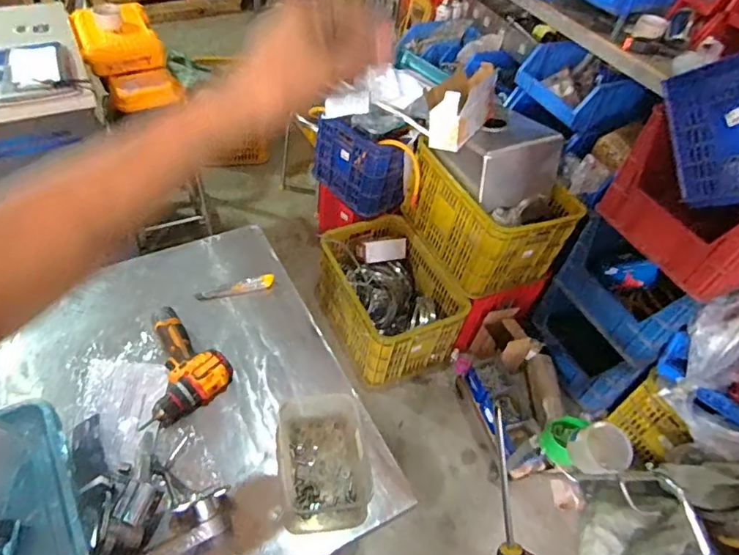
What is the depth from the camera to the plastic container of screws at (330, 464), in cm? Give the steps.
Edges: (324, 395), (324, 532)
Physical span across the view ≈ 23.5 cm
Apparent span = 532 − 395 = 137 px
Focal length ≈ 510 px
Distance from the camera = focal length × physical span / apparent span = 510 × 23.5 / 137 = 87.5 cm
